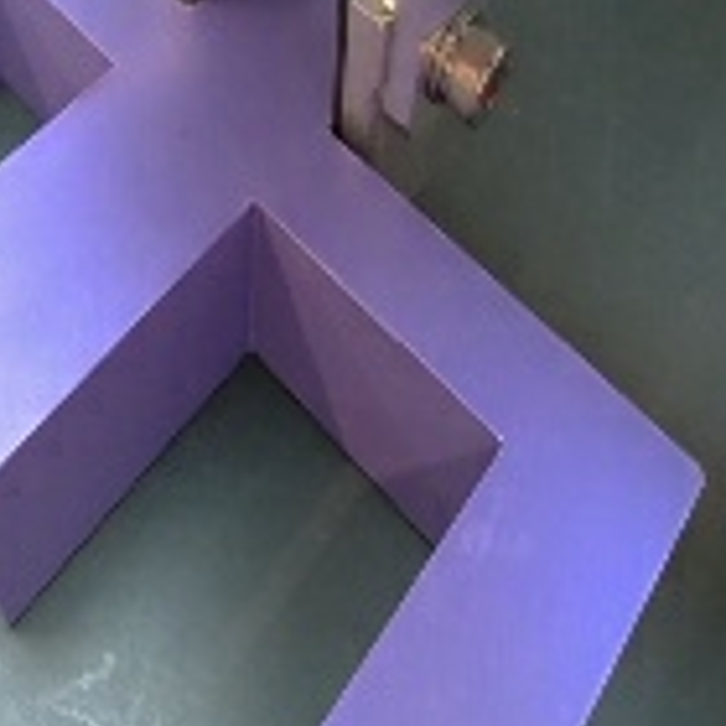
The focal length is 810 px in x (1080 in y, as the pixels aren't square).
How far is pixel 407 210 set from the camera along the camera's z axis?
0.388 feet

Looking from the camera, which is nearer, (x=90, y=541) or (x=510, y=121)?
(x=90, y=541)

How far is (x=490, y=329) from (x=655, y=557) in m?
0.03

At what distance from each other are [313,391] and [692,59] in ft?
0.36

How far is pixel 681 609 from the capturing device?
13.2 cm

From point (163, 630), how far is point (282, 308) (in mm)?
40

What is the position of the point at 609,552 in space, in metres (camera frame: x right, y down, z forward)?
(0.028, 0.016, 0.100)

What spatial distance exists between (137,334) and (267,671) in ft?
0.14

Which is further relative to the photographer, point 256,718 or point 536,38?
point 536,38

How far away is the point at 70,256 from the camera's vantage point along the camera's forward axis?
0.11 metres

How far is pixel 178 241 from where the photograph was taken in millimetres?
111

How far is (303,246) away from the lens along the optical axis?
0.371 ft

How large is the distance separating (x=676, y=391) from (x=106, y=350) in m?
0.10

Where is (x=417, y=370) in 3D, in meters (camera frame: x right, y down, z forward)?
(0.007, 0.001, 0.109)

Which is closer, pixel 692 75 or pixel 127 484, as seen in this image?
pixel 127 484

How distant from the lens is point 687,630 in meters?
0.13

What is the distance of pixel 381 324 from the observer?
10.9cm

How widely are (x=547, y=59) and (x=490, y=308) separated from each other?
0.275 ft

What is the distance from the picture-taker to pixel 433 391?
10.9cm

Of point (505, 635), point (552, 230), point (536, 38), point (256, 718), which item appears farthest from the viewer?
point (536, 38)

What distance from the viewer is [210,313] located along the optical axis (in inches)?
4.76

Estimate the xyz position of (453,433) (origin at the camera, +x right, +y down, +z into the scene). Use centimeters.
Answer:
(1.2, 0.7, 11.1)

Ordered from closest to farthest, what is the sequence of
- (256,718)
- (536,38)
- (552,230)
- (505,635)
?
(505,635)
(256,718)
(552,230)
(536,38)
